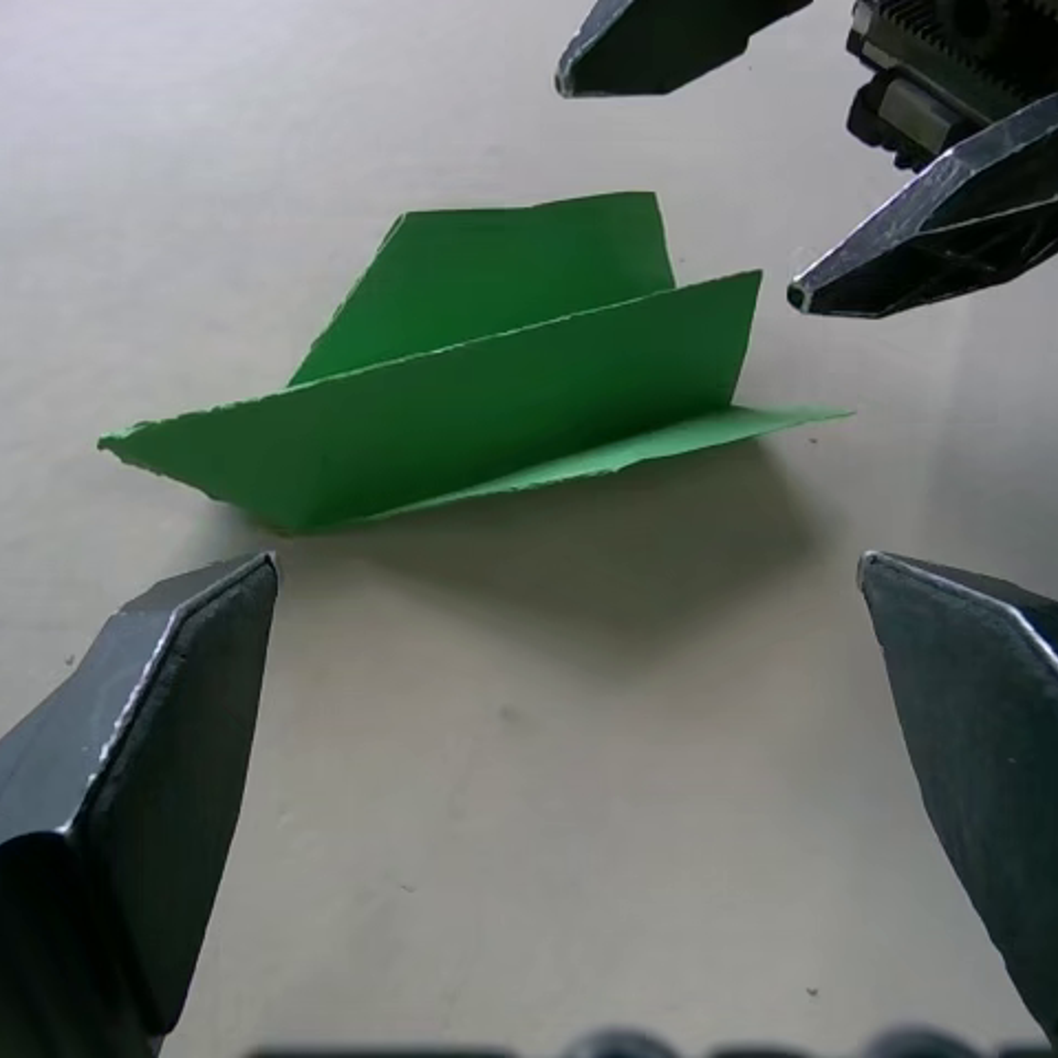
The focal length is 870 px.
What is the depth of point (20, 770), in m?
0.06
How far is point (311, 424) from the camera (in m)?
0.14
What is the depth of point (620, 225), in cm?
19.2
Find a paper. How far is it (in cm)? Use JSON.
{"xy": [512, 351], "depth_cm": 15.8}
